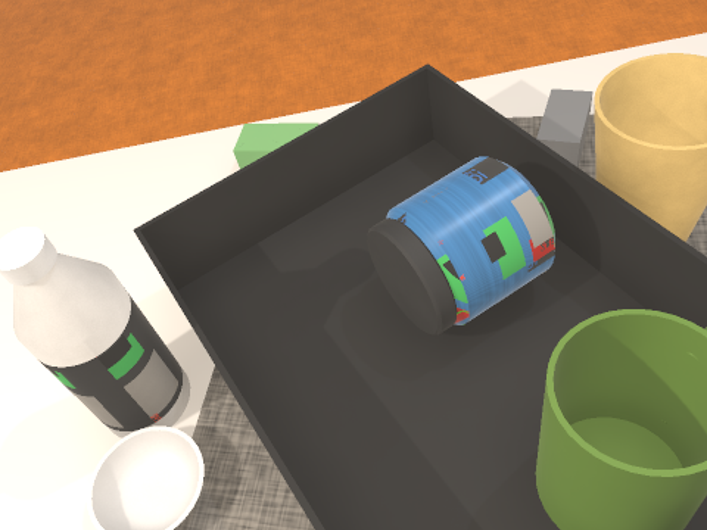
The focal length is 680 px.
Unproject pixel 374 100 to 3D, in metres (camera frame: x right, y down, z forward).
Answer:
(0.016, -0.126, 0.529)

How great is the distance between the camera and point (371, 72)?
1.703 m

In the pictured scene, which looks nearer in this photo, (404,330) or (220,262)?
(404,330)

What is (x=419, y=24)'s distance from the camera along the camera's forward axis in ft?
5.901

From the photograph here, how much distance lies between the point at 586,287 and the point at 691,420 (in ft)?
0.441

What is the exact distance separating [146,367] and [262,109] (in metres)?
1.349

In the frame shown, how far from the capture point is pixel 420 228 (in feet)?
1.361

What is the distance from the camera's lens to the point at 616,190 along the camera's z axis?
0.446 m

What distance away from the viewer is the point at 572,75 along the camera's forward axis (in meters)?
0.620

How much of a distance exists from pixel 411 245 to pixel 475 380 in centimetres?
10.2

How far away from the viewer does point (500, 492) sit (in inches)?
15.47

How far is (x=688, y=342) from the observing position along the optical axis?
323mm

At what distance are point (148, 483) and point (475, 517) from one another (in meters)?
0.208

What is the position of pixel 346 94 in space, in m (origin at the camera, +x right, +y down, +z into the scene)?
(-0.017, -0.411, 1.666)

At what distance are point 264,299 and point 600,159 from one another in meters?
0.253

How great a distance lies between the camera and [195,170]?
0.630 metres

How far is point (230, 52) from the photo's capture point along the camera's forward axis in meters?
1.876

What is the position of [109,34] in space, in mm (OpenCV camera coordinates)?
(-736, -694, 2056)

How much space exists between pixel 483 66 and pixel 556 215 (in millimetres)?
1240
